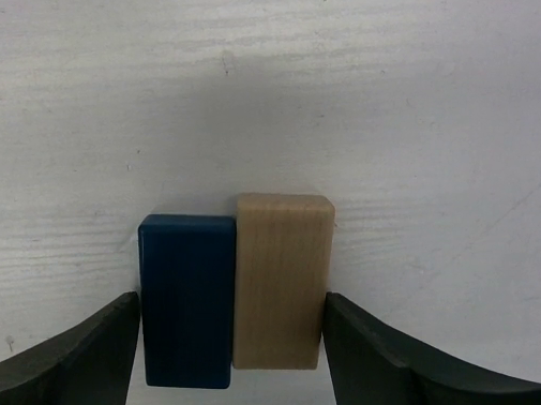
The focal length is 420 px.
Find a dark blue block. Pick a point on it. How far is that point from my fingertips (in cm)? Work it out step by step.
Where the fingertips would meet: pixel (233, 293), depth ≈ 14.9 cm
Dark blue block: pixel (188, 252), depth ≈ 12.9 cm
Forward = object depth - fingertip depth = 12.9 - 14.9 = -2.0 cm
Right of the fingertips ≈ -1.4 cm
Down from the fingertips ≈ -1.5 cm
Straight-line distance = sqrt(forward^2 + right^2 + down^2) = sqrt((-2.0)^2 + (-1.4)^2 + (-1.5)^2) = 2.9 cm
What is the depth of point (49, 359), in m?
0.087
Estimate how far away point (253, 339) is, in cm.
13.8
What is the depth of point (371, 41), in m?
0.122
